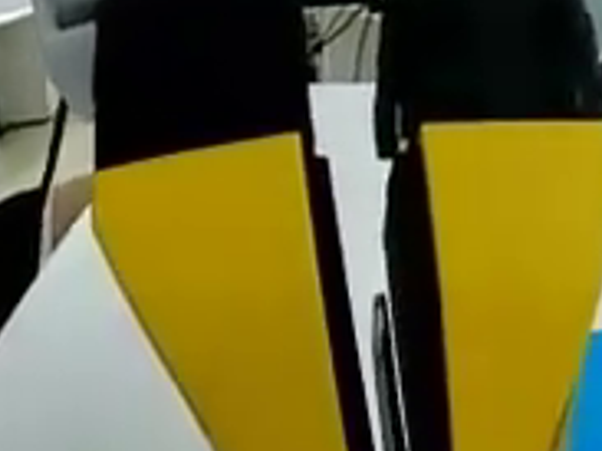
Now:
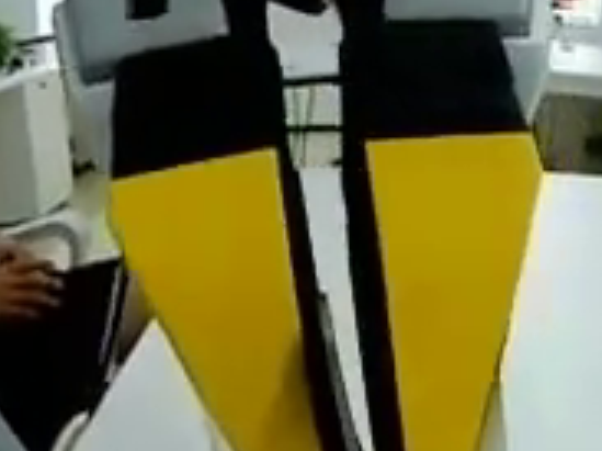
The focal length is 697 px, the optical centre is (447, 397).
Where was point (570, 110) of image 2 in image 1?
hidden
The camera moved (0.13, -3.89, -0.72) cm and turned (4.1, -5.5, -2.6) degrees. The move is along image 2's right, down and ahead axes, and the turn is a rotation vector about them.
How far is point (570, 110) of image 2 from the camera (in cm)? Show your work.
Match in image 1: hidden, so can't triangulate
Depth by eye ≈ 234.1 cm
